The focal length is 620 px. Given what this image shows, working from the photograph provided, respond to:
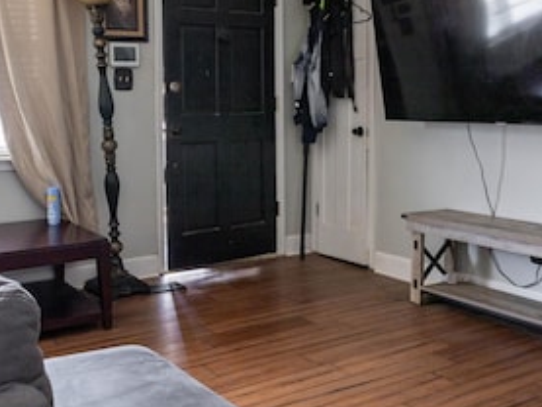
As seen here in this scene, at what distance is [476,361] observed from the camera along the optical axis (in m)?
3.08

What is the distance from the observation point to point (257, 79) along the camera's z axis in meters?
4.45

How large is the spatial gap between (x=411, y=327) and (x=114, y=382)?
7.76 feet

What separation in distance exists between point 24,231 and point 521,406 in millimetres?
2363

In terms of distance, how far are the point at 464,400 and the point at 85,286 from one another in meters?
2.10

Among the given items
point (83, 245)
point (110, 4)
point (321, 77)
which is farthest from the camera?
point (321, 77)

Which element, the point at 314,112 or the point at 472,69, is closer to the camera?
the point at 472,69

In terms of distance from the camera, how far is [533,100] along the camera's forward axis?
10.6ft

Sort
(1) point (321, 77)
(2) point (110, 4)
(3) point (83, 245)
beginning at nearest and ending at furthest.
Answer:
(3) point (83, 245) < (2) point (110, 4) < (1) point (321, 77)

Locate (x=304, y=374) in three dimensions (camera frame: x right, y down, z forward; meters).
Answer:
(0.12, 0.72, 2.83)

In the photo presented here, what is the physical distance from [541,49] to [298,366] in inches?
72.7

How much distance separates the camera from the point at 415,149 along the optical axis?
4156mm

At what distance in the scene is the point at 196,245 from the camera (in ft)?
14.0

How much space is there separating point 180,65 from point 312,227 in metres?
1.65

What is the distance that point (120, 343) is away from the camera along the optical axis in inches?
119

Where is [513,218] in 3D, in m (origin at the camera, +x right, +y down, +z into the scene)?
(1.28, 0.05, 3.73)

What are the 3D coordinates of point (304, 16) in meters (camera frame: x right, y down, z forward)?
(0.24, -1.41, 4.64)

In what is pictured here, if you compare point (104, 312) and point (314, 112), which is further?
point (314, 112)

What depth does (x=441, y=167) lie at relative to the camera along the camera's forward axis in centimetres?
404

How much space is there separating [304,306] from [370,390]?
3.39 ft

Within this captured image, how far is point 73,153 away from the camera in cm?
357

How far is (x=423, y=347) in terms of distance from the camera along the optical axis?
10.5 feet
